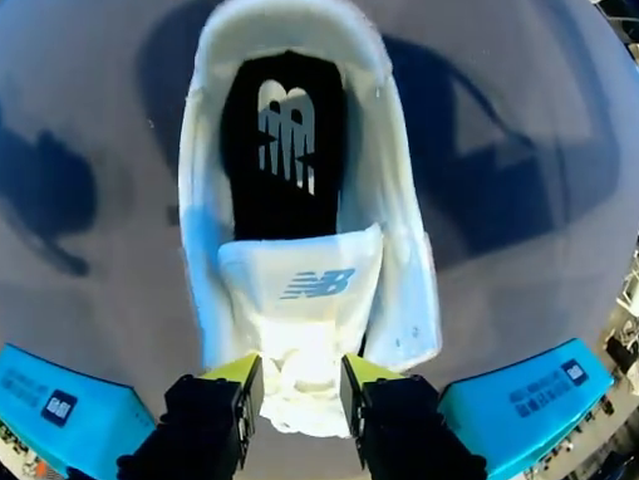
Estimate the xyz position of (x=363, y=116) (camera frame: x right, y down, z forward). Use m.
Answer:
(0.018, -0.049, 0.096)

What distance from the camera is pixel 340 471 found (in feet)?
1.183

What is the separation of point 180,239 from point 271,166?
10.0cm

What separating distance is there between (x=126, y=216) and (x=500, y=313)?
0.376 meters

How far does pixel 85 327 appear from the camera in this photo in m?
0.196

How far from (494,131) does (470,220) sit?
80 millimetres

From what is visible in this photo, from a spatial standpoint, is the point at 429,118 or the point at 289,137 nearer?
the point at 289,137

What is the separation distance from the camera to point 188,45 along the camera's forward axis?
128mm

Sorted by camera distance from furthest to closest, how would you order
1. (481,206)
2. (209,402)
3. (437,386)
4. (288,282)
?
(437,386)
(481,206)
(288,282)
(209,402)

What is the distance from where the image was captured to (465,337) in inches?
9.68

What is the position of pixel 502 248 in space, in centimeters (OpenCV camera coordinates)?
(17.6, 0.5, 21.0)

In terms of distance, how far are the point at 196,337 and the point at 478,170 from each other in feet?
0.924

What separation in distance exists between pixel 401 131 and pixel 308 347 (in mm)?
97

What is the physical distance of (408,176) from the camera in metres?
0.092

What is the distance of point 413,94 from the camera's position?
158 millimetres

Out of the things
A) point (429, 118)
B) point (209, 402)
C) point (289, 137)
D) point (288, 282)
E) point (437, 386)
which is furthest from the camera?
point (437, 386)

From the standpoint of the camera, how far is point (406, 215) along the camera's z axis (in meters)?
0.094

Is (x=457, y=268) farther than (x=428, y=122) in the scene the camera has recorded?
Yes

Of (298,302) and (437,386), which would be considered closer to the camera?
(298,302)

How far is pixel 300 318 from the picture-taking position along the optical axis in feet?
0.345

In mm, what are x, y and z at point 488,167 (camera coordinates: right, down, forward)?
(140, -61, 181)

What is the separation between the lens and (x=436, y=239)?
199 mm

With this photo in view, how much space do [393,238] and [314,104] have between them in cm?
7.3
